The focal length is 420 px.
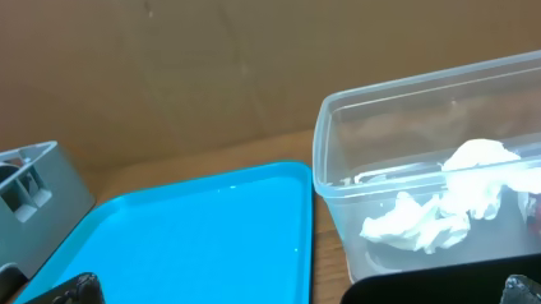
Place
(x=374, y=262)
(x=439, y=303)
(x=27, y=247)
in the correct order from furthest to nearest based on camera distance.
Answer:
(x=27, y=247)
(x=374, y=262)
(x=439, y=303)

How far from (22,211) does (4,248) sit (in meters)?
0.053

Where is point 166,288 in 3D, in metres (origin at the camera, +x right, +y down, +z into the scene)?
(-0.098, 0.130, 0.404)

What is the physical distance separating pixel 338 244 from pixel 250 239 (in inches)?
3.76

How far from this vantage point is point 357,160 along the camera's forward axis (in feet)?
1.518

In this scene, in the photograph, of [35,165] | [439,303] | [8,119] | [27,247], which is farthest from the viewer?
[8,119]

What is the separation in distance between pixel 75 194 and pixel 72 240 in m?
0.088

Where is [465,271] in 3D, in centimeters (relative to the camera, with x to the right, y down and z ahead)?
(12.8, 7.9, 26.4)

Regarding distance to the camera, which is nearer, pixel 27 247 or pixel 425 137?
pixel 425 137

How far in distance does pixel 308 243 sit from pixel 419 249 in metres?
0.117

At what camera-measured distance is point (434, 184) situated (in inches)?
10.19

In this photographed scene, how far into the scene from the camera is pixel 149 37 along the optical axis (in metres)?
0.608

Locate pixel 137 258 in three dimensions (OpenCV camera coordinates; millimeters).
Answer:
(-144, 116, 463)

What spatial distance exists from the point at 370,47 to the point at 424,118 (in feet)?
0.596

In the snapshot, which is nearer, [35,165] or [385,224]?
[385,224]

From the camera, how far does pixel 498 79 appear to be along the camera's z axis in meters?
0.395

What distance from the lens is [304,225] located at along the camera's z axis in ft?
1.392

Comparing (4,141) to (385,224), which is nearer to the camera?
(385,224)

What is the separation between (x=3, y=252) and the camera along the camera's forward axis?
46.7cm

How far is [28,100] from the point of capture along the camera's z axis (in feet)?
2.246

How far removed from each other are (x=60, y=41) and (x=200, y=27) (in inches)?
8.46

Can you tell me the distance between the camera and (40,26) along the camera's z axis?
24.42 inches

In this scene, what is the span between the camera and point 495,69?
0.390 metres
